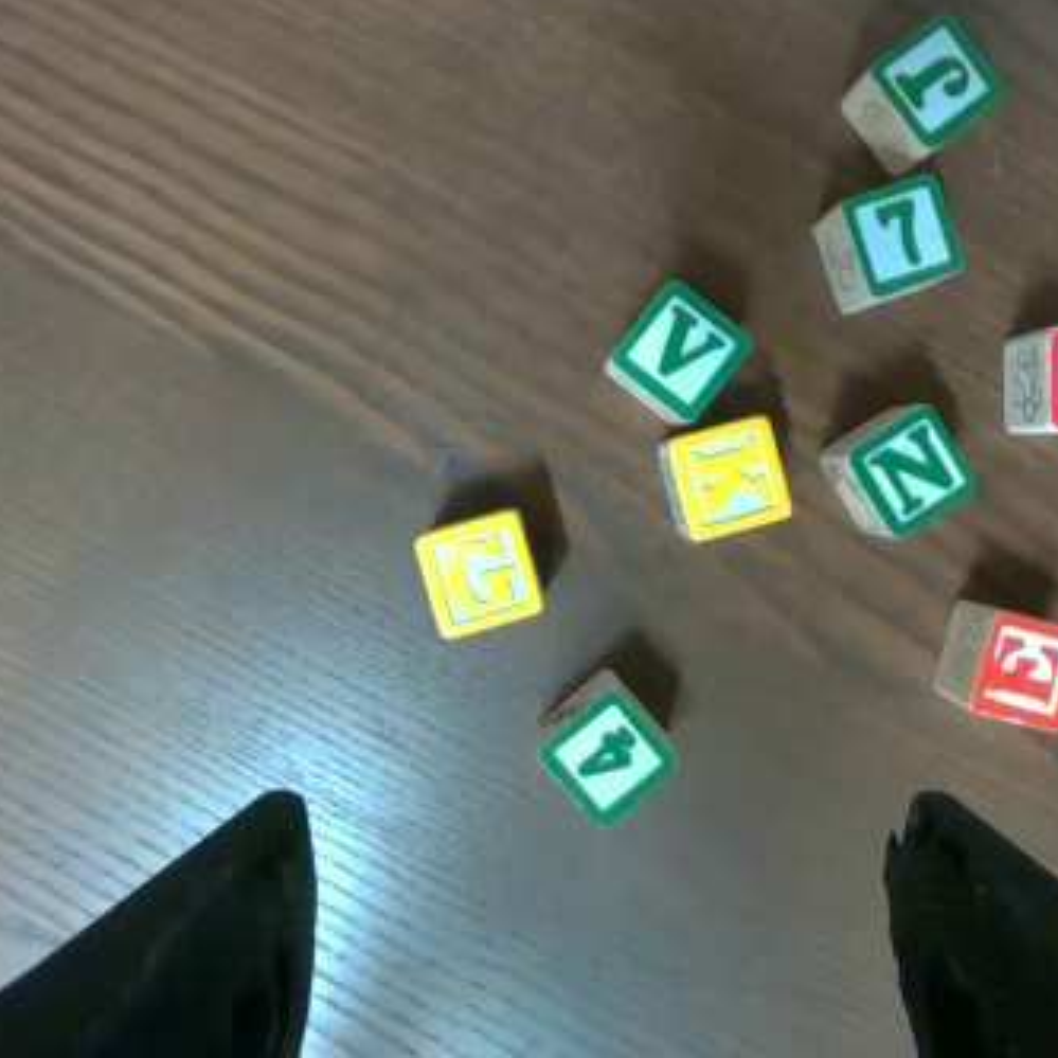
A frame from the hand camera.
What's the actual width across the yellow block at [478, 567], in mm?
31 mm
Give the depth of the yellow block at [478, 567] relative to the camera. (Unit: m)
It's about 0.29 m away.
